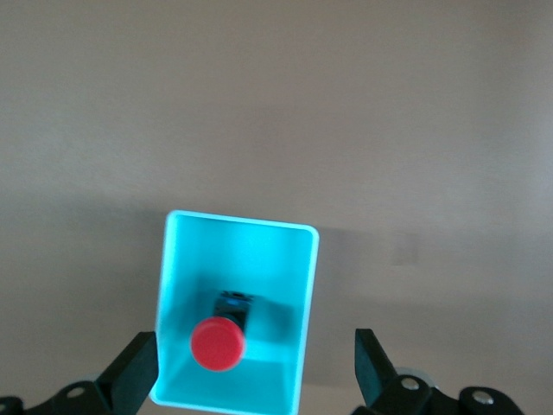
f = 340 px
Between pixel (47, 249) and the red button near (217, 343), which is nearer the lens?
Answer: red button near (217, 343)
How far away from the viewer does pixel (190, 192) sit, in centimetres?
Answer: 30.9
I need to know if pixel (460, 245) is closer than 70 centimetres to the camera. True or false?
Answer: True
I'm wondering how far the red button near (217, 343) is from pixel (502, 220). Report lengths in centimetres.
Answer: 26.8
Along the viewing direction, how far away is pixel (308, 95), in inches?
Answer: 11.9
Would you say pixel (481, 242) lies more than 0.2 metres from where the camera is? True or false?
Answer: True
